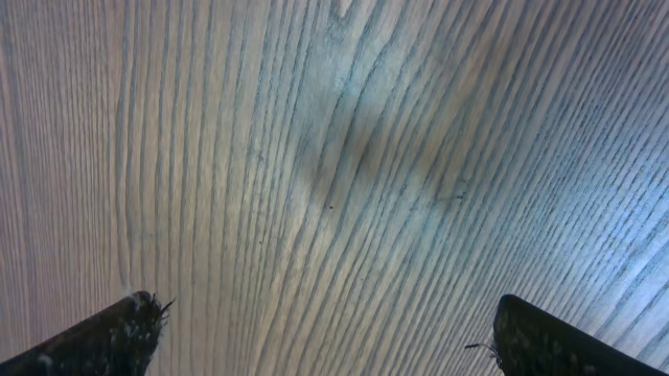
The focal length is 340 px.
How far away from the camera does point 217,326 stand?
0.773ft

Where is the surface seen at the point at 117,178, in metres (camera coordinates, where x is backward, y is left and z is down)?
(-0.217, 0.138, -0.006)

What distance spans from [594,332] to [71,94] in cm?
31.9

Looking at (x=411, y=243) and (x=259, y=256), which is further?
(x=259, y=256)

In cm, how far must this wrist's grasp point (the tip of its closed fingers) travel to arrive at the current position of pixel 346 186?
8.9

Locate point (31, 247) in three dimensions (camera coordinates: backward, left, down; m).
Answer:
(-0.265, 0.237, 0.048)

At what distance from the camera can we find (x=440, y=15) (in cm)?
14.0

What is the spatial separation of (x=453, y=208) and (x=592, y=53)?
0.271 ft

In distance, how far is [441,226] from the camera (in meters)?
0.169

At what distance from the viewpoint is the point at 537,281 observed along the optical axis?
164 mm

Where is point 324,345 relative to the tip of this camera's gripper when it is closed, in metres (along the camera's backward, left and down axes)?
(-0.120, 0.004, 0.066)

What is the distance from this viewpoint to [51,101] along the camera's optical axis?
0.697 feet

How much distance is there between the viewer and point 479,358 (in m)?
0.187

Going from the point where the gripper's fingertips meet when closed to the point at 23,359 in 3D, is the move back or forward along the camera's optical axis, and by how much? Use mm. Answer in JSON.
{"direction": "back", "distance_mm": 37}

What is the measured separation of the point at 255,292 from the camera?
0.216 m

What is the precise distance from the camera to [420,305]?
0.612ft

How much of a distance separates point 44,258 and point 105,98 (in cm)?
15.7

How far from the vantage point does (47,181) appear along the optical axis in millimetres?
236

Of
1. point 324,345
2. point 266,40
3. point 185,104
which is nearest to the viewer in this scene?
point 266,40

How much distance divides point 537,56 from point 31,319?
0.420 metres

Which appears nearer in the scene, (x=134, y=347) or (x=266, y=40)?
(x=134, y=347)

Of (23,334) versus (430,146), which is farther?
(23,334)

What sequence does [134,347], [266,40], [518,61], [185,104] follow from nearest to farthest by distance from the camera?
[134,347] → [518,61] → [266,40] → [185,104]

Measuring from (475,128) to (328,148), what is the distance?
0.069 meters

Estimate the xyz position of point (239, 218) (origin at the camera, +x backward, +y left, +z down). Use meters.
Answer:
(-0.201, 0.054, 0.019)

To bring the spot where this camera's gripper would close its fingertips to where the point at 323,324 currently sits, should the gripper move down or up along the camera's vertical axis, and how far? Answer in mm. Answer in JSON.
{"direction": "down", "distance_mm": 50}

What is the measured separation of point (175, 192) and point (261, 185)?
2.38 inches
